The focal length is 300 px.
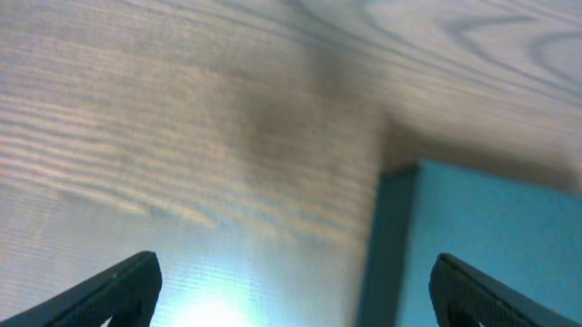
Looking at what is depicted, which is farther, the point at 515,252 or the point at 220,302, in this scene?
the point at 220,302

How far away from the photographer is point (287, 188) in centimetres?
27.3

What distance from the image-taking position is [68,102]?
0.266 m

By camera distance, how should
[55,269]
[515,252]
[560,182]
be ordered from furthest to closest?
[560,182], [55,269], [515,252]

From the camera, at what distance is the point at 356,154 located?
285mm

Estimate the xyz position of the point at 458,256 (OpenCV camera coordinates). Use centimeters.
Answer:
(11.0, 6.1, 19.4)

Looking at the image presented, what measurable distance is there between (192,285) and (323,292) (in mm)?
114

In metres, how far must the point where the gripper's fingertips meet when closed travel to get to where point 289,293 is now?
0.183

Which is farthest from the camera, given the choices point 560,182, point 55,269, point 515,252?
point 560,182

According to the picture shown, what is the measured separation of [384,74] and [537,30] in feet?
0.633

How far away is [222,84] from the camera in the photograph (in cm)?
28.3

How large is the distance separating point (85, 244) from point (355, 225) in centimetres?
23.5

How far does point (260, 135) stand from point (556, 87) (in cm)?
32.5

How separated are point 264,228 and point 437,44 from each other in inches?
10.34

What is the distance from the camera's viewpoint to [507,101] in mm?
311

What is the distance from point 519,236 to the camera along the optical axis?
7.89 inches

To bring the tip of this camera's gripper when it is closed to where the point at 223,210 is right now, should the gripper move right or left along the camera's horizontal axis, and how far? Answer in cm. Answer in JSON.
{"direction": "left", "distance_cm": 6.2}

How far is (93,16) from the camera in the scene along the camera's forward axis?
0.281 m

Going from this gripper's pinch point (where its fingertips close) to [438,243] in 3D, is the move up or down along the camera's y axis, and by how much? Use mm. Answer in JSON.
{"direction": "down", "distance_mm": 19}

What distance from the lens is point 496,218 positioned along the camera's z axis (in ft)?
0.660

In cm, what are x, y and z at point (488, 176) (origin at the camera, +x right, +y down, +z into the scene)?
(13.9, 0.9, 20.8)

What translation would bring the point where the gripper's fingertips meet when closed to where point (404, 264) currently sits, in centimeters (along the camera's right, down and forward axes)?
(7.4, 3.3, 9.9)

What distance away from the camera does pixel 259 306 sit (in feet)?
0.836

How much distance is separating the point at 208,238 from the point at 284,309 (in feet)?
0.297

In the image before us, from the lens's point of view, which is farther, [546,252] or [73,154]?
[73,154]

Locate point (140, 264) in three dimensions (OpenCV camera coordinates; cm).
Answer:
(-4.4, 2.9, 8.5)
